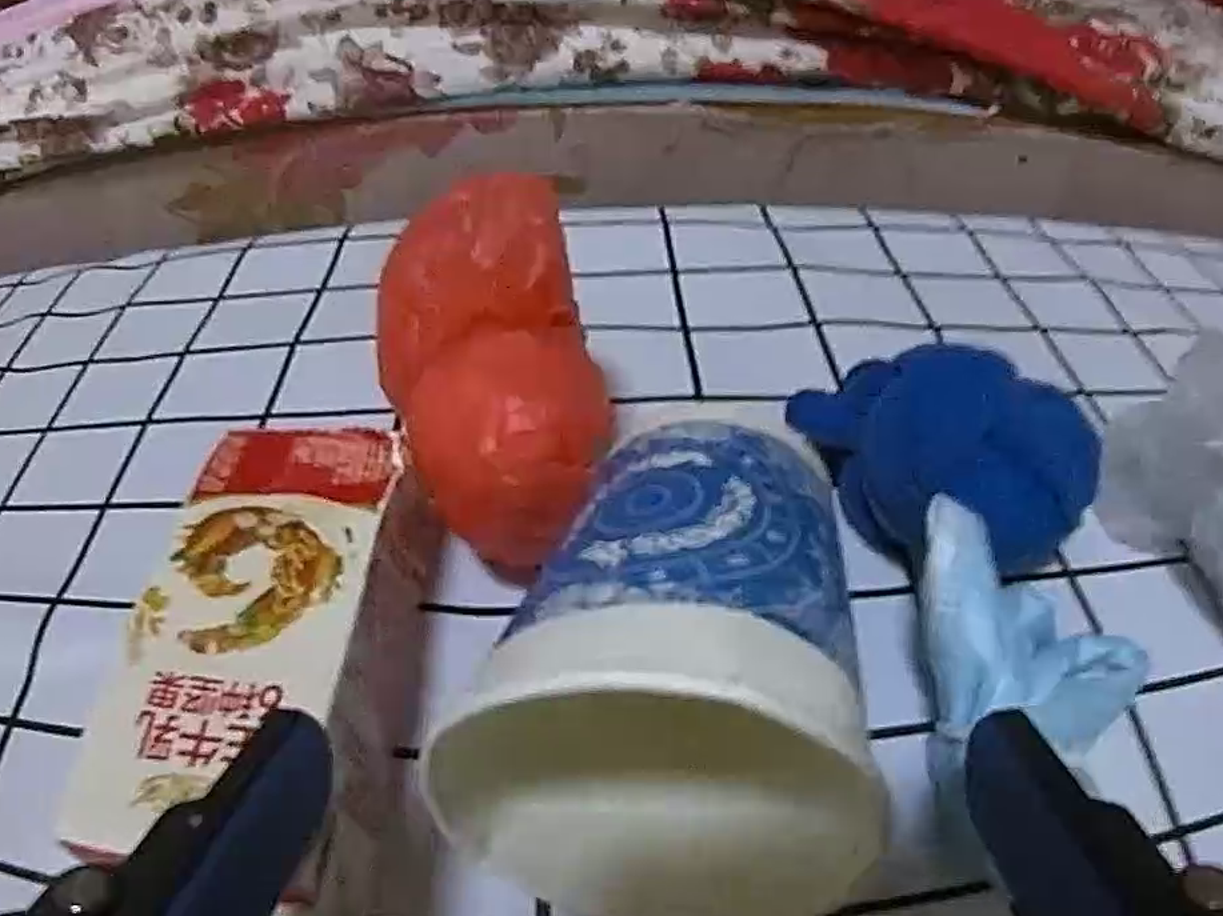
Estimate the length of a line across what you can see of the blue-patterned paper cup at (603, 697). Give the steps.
Actual span ≈ 6.2 cm
Opposite edges: (425, 730), (857, 652)
Apparent span = √((857 − 425)² + (730 − 652)²) = 439 px
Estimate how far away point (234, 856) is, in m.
0.078
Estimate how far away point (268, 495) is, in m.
0.166
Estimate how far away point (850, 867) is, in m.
0.112
